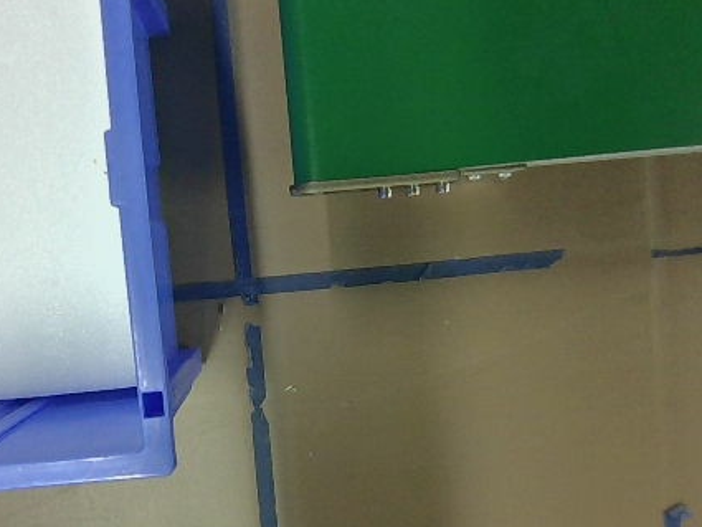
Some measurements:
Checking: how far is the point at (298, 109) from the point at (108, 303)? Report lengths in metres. 0.141 metres.
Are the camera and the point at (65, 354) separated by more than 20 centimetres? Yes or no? Yes.
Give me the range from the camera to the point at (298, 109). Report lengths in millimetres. 369 millimetres.
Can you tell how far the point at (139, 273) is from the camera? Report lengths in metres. 0.299 metres.
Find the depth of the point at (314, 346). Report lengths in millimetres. 437 millimetres.
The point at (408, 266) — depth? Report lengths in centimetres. 44.1 centimetres.
